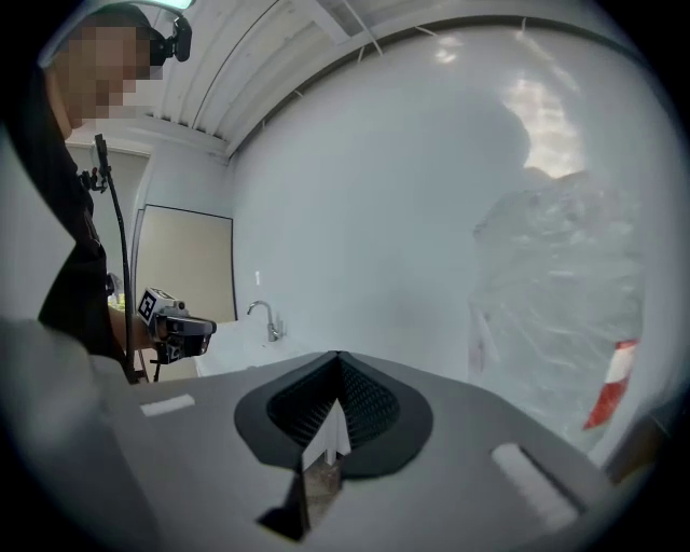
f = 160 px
Find a faucet and give the pixel.
column 271, row 328
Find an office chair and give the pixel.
Not in the image
